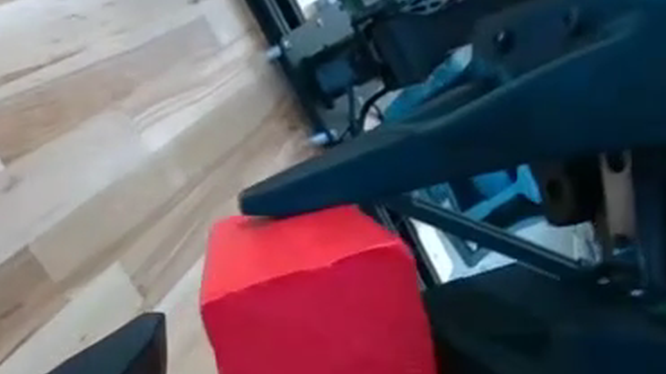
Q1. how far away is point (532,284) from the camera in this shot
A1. Around 15.2cm.

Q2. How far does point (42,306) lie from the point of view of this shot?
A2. About 31.9cm from the camera.

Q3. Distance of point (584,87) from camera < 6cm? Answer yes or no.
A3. no

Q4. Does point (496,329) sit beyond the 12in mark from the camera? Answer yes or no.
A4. no

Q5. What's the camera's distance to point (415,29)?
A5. 58.2cm from the camera.

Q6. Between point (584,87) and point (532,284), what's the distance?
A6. The distance is about 5.9cm.

